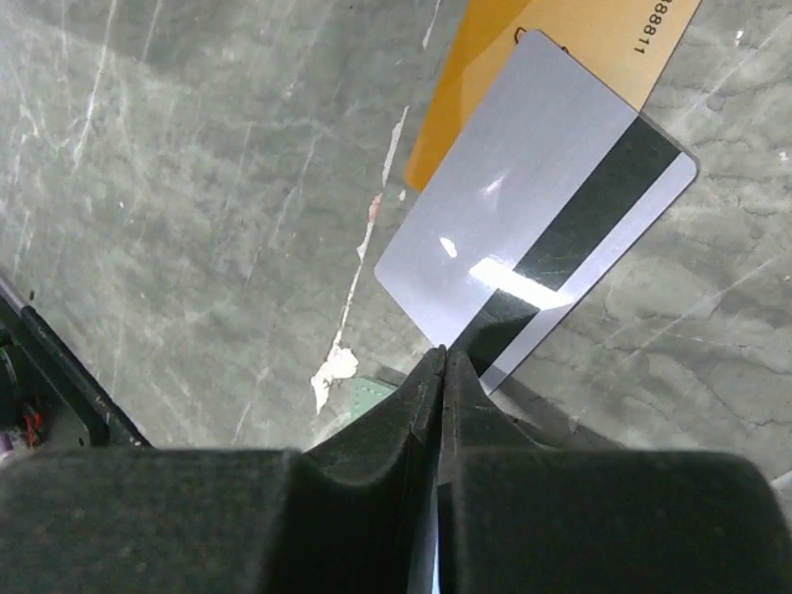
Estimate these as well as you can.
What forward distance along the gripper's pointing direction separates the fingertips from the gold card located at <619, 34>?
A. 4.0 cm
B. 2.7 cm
A
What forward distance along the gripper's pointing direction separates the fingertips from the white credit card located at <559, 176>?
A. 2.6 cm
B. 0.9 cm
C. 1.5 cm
A
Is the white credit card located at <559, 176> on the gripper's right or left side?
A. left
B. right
B
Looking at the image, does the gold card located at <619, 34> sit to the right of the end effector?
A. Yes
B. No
A
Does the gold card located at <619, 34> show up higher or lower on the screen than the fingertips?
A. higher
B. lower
A
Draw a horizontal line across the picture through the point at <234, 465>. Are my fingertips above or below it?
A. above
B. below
A
